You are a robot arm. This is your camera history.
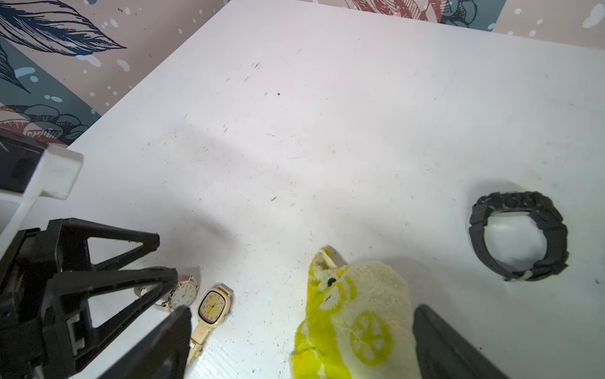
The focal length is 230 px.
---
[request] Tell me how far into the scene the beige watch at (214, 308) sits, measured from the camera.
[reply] 25.8 centimeters
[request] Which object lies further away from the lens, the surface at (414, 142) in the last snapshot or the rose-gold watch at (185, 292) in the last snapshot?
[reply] the surface at (414, 142) in the last snapshot
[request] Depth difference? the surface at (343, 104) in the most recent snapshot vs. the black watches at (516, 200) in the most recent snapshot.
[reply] 15.4 centimeters
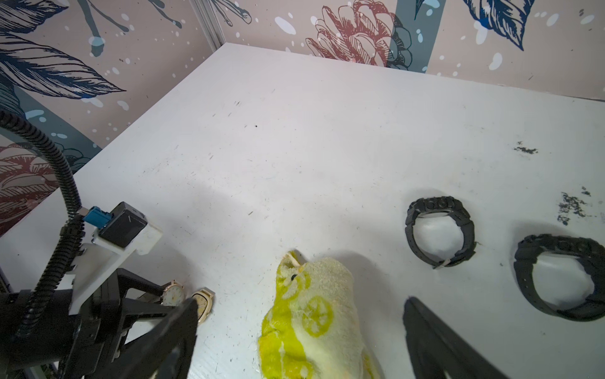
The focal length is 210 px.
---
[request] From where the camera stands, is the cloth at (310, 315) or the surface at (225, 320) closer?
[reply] the cloth at (310, 315)
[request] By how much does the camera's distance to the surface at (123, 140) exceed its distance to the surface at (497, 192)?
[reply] 20.3 centimeters
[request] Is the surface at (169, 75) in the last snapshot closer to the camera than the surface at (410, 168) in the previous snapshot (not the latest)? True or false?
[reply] false
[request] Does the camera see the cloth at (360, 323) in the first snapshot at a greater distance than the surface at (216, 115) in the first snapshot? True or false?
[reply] false
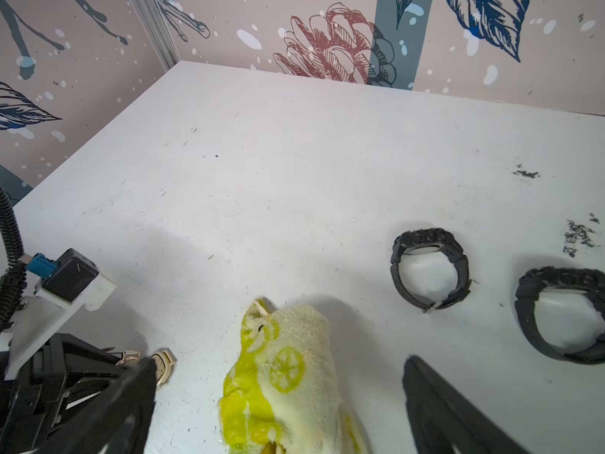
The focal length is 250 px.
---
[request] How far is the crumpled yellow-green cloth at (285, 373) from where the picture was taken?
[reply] 19.5 centimeters
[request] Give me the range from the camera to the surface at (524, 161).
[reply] 37.9 centimeters
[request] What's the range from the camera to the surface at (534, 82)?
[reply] 43.6 centimeters
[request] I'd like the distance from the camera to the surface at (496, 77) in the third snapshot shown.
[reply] 45.0 centimeters
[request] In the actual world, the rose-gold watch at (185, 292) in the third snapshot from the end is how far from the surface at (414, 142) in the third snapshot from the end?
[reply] 33.9 centimeters
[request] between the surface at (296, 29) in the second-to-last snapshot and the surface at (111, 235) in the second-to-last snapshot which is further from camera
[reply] the surface at (296, 29) in the second-to-last snapshot
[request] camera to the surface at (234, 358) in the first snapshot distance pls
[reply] 24.2 centimeters
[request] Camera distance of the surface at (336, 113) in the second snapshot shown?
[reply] 43.2 centimeters
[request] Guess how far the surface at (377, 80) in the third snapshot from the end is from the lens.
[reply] 38.0 centimeters
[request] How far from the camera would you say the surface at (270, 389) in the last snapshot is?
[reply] 19.1 centimeters
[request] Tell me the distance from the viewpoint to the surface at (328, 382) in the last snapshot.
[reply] 19.2 centimeters
